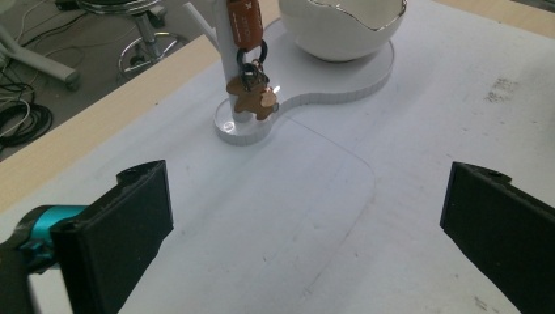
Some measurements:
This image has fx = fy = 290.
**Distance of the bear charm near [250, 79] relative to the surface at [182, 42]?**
roughly 1187 millimeters

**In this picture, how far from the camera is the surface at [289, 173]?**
roughly 261 millimeters

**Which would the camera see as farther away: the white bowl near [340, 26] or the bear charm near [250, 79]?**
the white bowl

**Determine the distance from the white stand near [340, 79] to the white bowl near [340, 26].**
roughly 60 millimeters

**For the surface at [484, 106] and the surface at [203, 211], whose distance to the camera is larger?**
the surface at [484, 106]

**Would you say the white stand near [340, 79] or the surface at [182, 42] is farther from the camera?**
the surface at [182, 42]

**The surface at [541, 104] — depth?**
roughly 305 millimeters

